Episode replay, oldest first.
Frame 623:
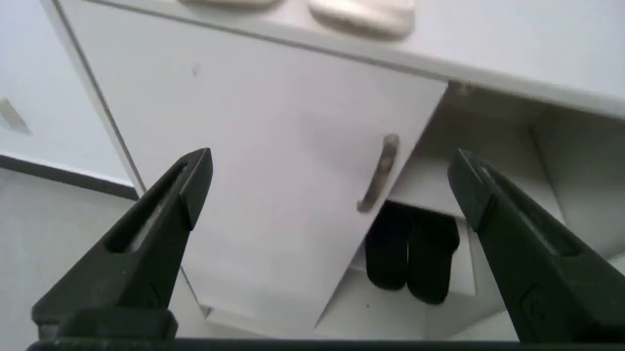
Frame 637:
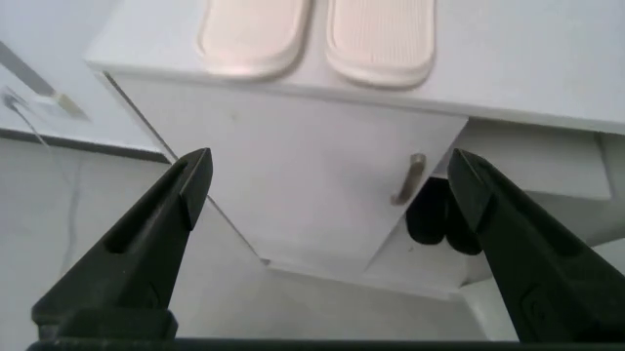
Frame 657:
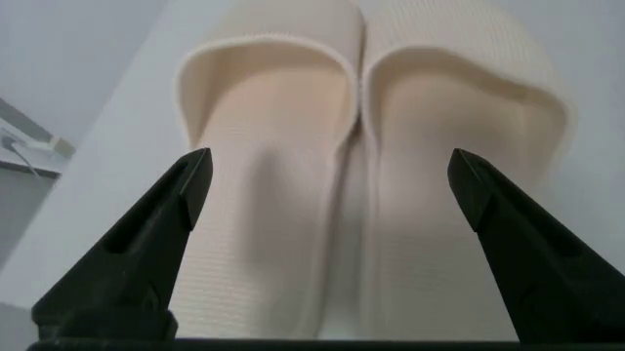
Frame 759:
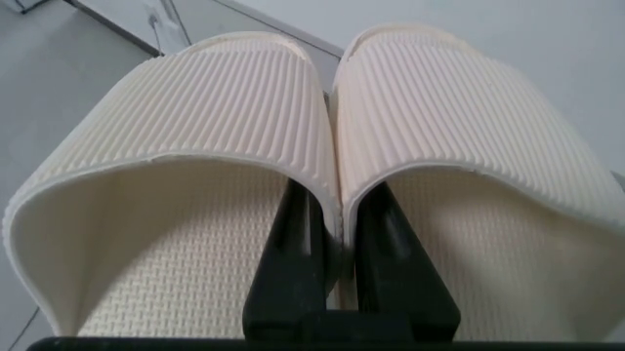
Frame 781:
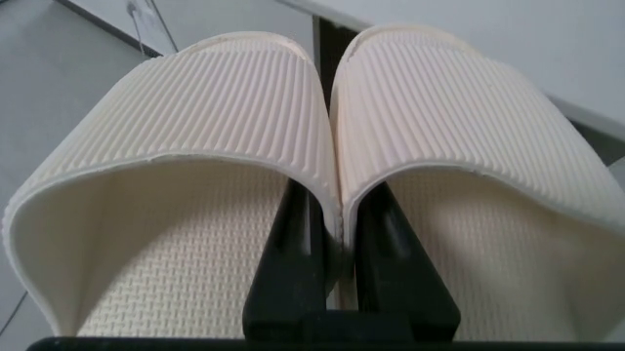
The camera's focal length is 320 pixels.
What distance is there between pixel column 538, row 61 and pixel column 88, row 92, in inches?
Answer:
That's roughly 69.0 inches.
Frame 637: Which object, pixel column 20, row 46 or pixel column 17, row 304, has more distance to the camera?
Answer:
Pixel column 17, row 304 is farther.
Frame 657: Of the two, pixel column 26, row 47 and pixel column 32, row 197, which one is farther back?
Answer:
It would be pixel column 32, row 197.
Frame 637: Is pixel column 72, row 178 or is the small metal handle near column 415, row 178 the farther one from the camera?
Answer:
It's pixel column 72, row 178.
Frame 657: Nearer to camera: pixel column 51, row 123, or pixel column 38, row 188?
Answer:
Pixel column 51, row 123 is nearer the lens.
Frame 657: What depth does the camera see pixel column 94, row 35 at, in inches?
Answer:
18.1 inches from the camera.
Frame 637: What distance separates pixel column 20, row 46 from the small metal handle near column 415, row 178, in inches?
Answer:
Around 37.8 inches, point to point.
